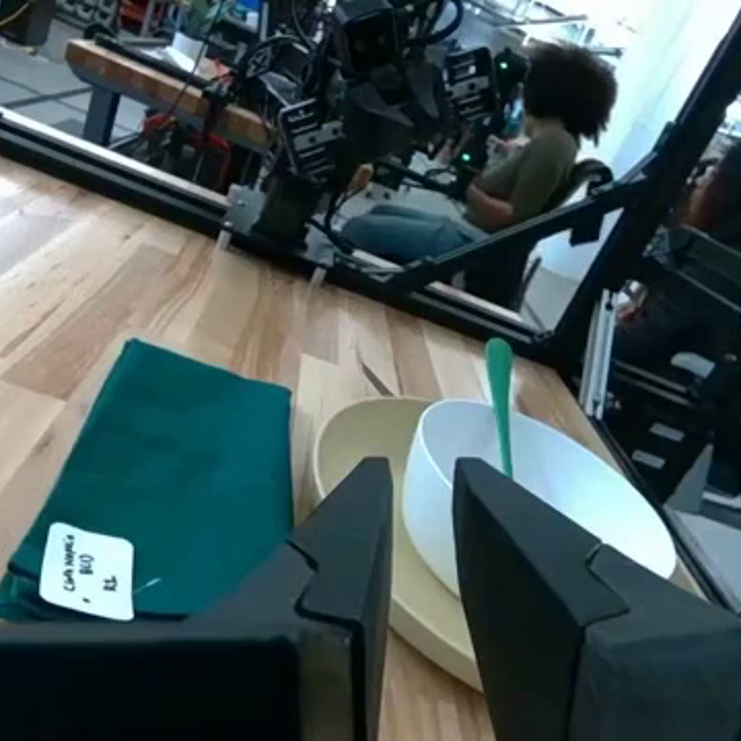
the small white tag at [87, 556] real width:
0.033 m.
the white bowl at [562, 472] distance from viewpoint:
0.444 m.
